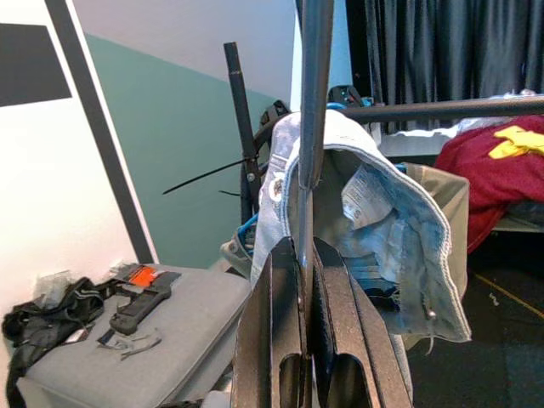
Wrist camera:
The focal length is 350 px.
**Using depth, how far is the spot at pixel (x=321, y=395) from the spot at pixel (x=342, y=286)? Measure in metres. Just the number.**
0.023

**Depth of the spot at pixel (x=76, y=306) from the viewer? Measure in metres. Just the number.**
1.086

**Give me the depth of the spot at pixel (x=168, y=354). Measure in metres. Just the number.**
0.890

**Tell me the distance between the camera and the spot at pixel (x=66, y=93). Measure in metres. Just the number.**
1.163

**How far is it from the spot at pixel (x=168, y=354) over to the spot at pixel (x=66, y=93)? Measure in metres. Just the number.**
0.925

